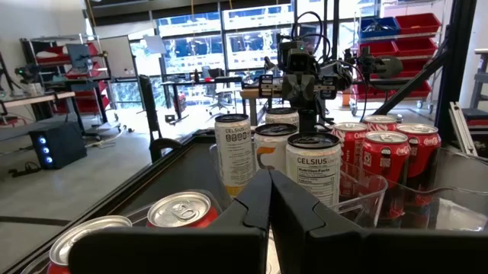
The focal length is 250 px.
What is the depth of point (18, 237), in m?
1.78
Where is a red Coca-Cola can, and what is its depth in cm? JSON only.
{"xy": [184, 209], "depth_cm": 24.3}
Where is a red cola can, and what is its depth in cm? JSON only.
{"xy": [385, 153], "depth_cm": 35.1}
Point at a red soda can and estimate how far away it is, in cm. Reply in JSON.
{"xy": [59, 261], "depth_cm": 18.5}
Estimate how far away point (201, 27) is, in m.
4.18
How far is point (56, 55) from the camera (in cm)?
357.6
